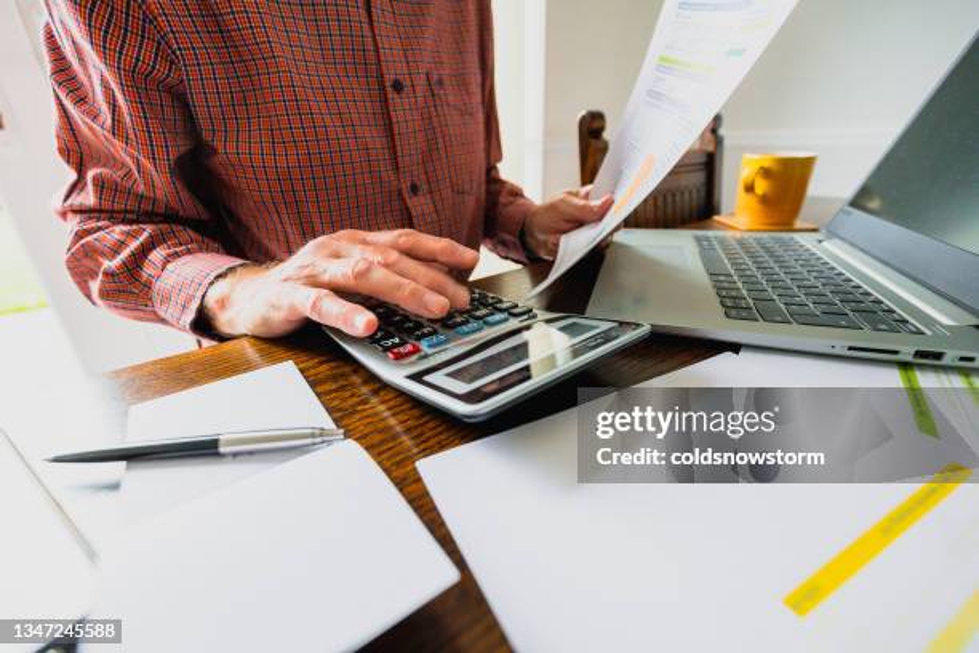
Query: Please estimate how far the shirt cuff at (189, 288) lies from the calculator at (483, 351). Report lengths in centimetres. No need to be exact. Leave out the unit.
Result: 24
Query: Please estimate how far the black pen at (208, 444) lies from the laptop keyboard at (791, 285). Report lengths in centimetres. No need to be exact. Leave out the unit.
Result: 37
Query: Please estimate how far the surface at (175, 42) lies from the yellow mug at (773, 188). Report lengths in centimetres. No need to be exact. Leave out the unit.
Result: 61
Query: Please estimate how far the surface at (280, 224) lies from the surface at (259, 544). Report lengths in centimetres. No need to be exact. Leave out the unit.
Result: 35
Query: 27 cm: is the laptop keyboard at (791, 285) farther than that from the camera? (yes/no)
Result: Yes.
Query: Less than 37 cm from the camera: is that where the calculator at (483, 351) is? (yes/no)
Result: Yes.
